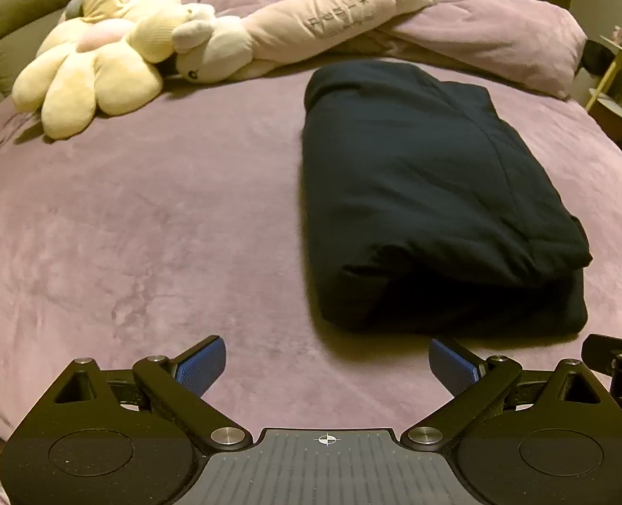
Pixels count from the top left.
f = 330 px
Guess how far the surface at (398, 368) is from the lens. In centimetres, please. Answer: About 24.0 cm
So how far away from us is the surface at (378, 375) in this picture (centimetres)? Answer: About 23.8 cm
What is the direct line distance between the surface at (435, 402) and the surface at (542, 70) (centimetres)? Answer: About 78.3 cm
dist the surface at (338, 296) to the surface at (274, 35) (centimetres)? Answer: About 60.4 cm
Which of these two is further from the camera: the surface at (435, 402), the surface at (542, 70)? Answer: The surface at (542, 70)
